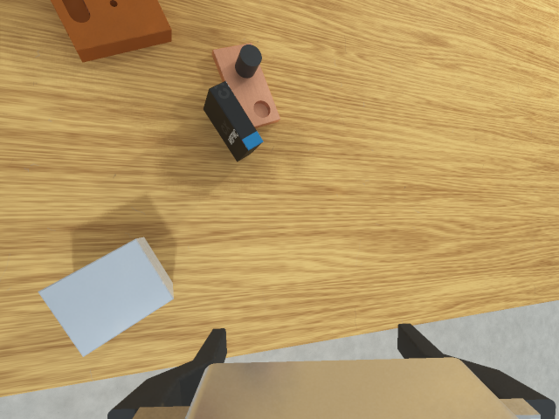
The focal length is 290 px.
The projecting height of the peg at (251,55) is 22 mm.
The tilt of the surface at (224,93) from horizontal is 0°.
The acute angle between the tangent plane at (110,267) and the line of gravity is 90°.
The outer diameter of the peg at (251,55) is 20 mm.
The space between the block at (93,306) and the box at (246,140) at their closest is 105 mm.
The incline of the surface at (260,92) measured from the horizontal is 0°.
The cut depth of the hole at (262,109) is 6 mm.
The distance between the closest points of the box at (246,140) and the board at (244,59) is 5 mm.
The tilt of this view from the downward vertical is 21°.
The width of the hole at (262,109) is 17 mm.
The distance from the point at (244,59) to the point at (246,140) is 78 mm.
